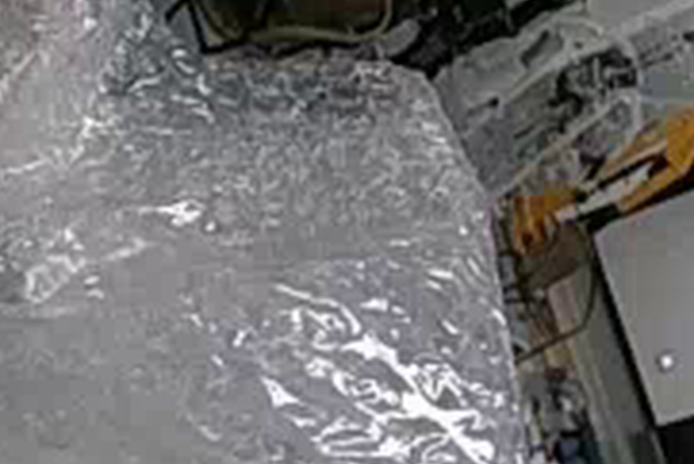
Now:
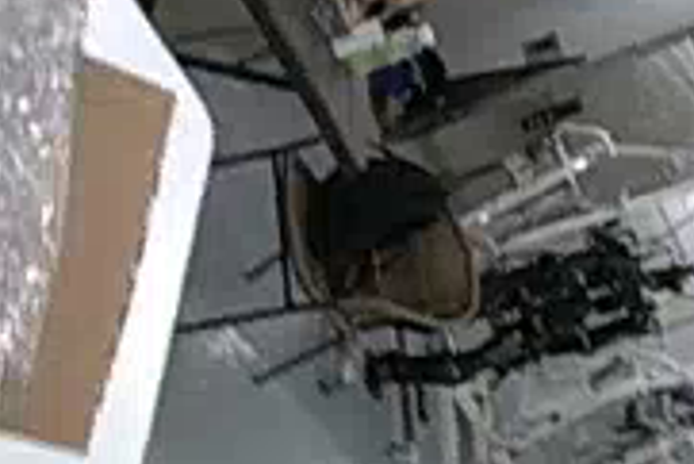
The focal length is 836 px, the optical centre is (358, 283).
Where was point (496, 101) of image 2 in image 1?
out of view
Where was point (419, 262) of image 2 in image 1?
out of view
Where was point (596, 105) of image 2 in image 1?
out of view
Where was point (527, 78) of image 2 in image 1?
out of view
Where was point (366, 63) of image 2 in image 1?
out of view
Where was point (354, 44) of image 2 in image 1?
out of view
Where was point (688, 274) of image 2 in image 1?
out of view
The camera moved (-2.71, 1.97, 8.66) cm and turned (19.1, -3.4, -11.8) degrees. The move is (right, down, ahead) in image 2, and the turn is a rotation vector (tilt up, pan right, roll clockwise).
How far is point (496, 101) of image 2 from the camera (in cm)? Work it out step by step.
Match in image 1: out of view, so can't triangulate
Estimated depth ≈ 462.2 cm
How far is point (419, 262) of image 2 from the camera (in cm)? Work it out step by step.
Match in image 1: out of view, so can't triangulate
Estimated depth ≈ 230.9 cm
